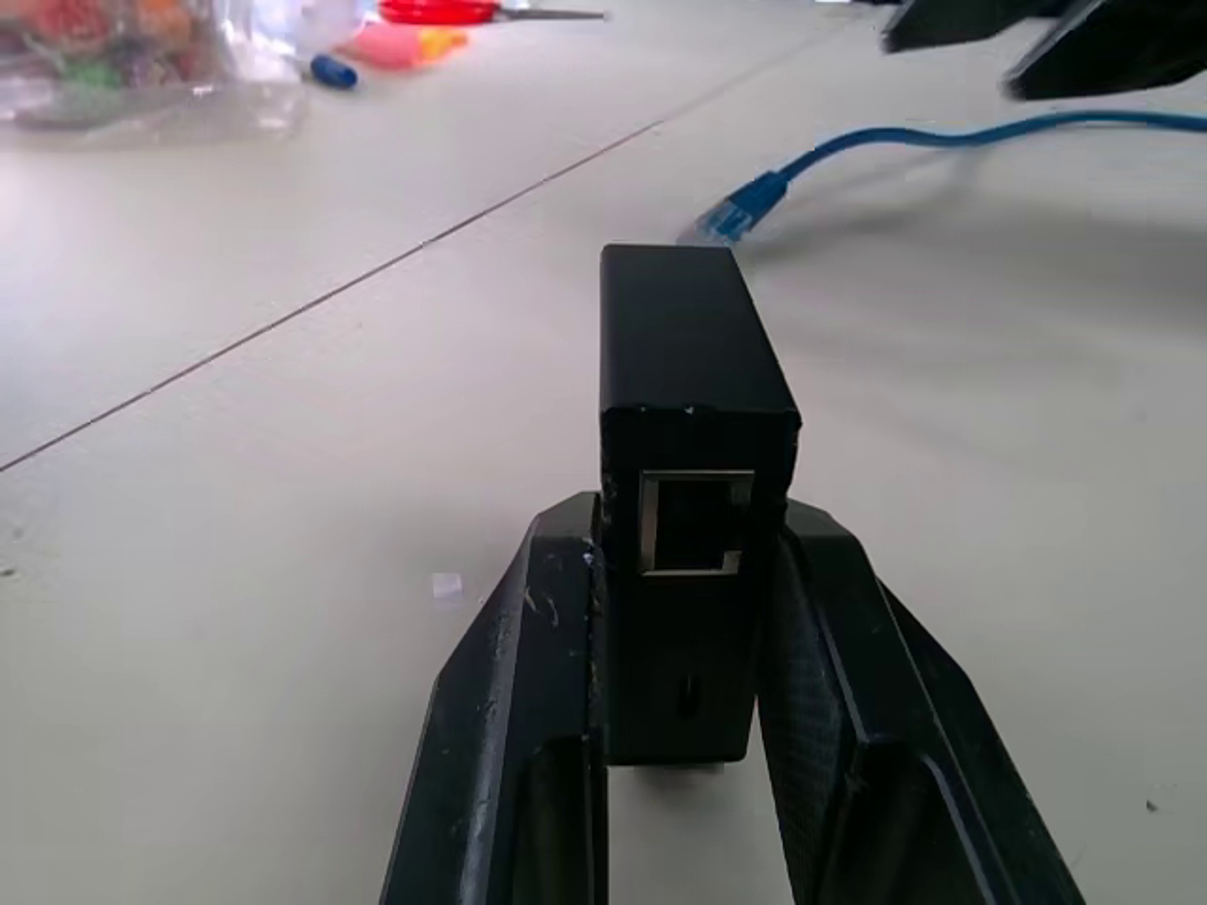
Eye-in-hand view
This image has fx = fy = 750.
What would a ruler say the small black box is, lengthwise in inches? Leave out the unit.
2.6
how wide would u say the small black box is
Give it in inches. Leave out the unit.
0.7
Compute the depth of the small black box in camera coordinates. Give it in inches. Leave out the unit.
2.8
